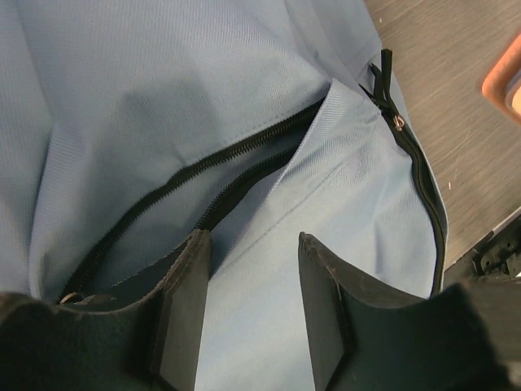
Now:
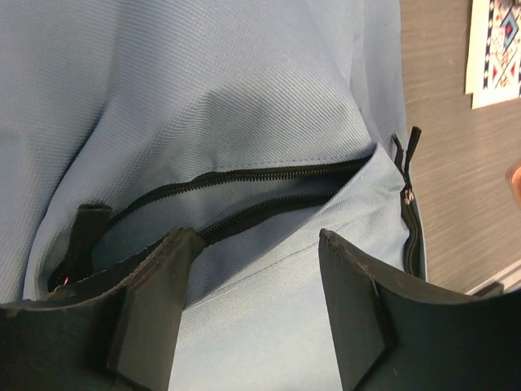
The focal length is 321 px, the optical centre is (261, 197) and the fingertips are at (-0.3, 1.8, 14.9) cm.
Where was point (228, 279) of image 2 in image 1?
[226, 257]
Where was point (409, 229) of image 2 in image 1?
[410, 155]
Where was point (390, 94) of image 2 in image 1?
[353, 24]
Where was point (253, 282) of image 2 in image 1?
[252, 253]
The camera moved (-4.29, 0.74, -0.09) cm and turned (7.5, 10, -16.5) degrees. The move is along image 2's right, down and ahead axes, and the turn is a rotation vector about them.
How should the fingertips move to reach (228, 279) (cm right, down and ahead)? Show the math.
Same point in image 1: (226, 257)
Lens distortion: small
With the camera's turn undone = (226, 257) rotated by (-7.5, -10, 16.5) degrees = (143, 283)
Disparity in x = 143 - 228 = -85 px
Pixels from centre = 143 - 261 = -118 px
Depth = (focal length × move right - pixels from centre × move ahead) / disparity = (321 × (-4.29) - (-118) × (-0.09)) / (-85) = (-1377.09 - 10.62) / (-85) = -1387.71 / (-85) = 16.3 cm
Right of the camera = (x - centre x) × depth / focal length = (228 - 261) × 16.3 / 321 = -1.7 cm
Down from the camera = (y - centre y) × depth / focal length = (279 - 197) × 16.3 / 321 = 4.2 cm
Offset = (right, down, depth) - fingertips = (-1.7, 4.2, 16.3) - (-0.3, 1.8, 14.9) = (-1.4, 2.4, 1.4) cm
Between the fingers? no
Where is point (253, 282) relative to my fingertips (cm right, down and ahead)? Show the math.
Same point in image 1: (252, 253)
Lens distortion: small
With the camera's turn undone = (252, 253) rotated by (-7.5, -10, 16.5) degrees = (172, 286)
Disparity in x = 172 - 253 = -81 px
Pixels from centre = 172 - 261 = -89 px
Depth = (focal length × move right - pixels from centre × move ahead) / disparity = (321 × (-4.29) - (-89) × (-0.09)) / (-81) = (-1377.09 - 8.01) / (-81) = -1385.1 / (-81) = 17.1 cm
Right of the camera = (x - centre x) × depth / focal length = (253 - 261) × 17.1 / 321 = -0.4 cm
Down from the camera = (y - centre y) × depth / focal length = (282 - 197) × 17.1 / 321 = 4.5 cm
Offset = (right, down, depth) - fingertips = (-0.4, 4.5, 17.1) - (-0.3, 1.8, 14.9) = (-0.1, 2.7, 2.2) cm
Between the fingers? no
